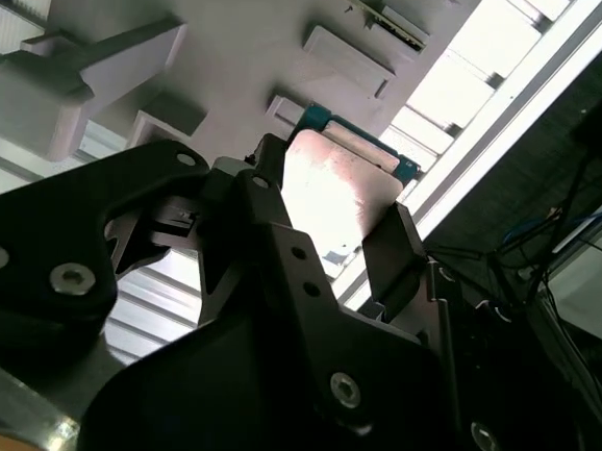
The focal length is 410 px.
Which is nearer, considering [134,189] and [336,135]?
[134,189]

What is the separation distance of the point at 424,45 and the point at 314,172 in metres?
0.13

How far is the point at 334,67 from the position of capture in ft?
0.80

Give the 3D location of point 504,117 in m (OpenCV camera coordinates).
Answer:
(0.137, -0.073, 0.273)

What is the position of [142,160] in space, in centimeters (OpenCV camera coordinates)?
(-3.8, -1.5, 9.8)

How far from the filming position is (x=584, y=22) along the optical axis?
9.38 inches

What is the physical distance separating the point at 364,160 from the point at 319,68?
0.458 feet

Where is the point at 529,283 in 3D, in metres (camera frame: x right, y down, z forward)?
(0.712, 0.182, 1.277)

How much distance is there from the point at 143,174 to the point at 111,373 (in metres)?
0.05

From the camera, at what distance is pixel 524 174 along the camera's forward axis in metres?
1.20

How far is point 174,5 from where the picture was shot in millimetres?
241

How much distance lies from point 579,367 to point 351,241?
114.3 cm

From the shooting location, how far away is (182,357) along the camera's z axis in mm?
65

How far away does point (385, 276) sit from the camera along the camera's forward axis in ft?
0.45

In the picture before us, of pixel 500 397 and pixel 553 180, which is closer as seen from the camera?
pixel 500 397

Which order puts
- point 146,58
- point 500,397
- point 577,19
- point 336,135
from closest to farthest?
1. point 500,397
2. point 336,135
3. point 146,58
4. point 577,19

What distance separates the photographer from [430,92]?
10.48 inches

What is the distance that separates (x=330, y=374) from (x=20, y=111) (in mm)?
135

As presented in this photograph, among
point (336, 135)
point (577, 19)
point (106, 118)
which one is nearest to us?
point (336, 135)

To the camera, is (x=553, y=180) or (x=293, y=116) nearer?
(x=293, y=116)

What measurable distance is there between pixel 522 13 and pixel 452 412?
0.831 feet

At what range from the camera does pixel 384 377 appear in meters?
0.07

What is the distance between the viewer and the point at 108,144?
301 millimetres
